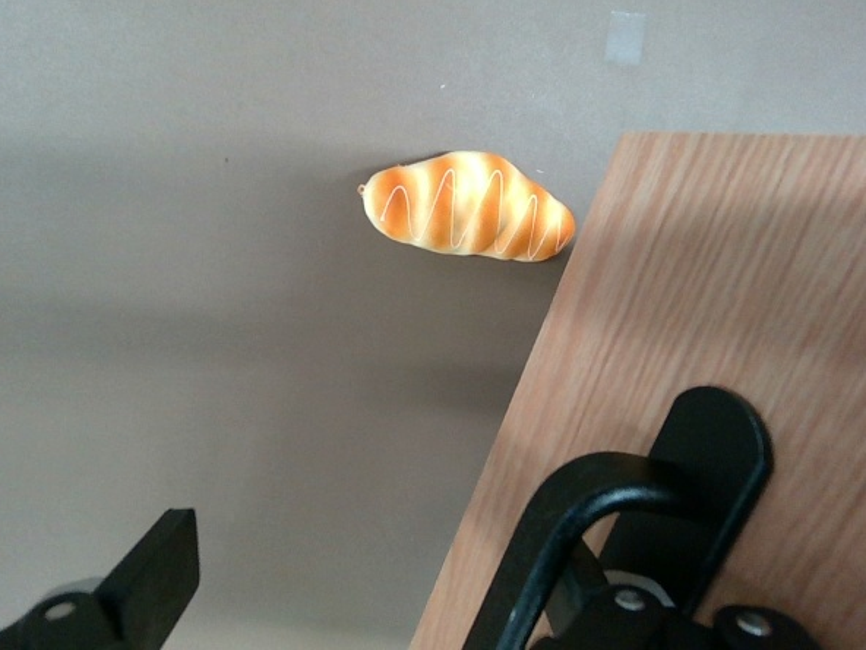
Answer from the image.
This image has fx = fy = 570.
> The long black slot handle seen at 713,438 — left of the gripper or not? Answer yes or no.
no
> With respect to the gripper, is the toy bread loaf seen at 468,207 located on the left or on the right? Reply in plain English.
The toy bread loaf seen at 468,207 is positioned to the gripper's right.
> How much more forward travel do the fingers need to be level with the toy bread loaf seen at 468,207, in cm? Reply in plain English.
Looking down the gripper's axis, the fingertips are behind the toy bread loaf seen at 468,207 by 18cm.
